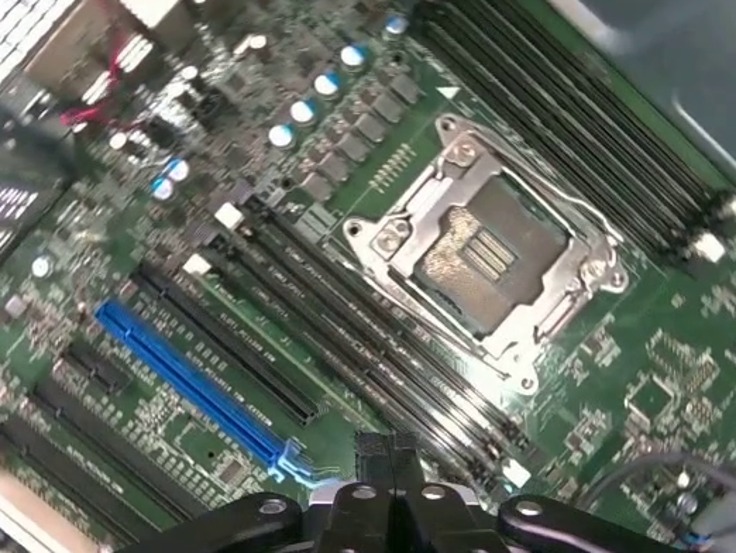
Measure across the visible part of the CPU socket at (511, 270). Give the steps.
Actual size ≈ 8.4 cm
Edges: (410, 186), (569, 319)
Size in pixels = √((569 − 410)² + (319 − 186)²) = 207 px
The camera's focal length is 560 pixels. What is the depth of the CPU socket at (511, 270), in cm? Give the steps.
Distance from the camera = focal length × actual size ÷ size in pixels = 560 × 8.4 ÷ 207 = 22.7 cm
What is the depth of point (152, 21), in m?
0.189
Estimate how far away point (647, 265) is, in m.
0.229
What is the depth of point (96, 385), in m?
0.213
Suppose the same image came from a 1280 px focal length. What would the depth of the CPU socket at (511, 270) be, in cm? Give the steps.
Distance from the camera = focal length × actual size ÷ size in pixels = 1280 × 8.4 ÷ 207 = 51.9 cm
